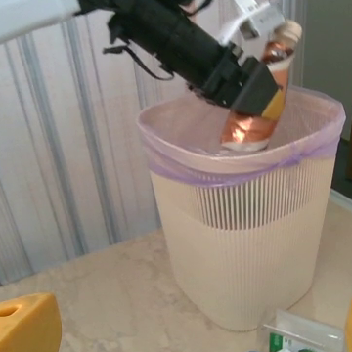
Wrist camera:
The gap from the gripper tips to the bin seen at <242, 235> is around 39 centimetres.
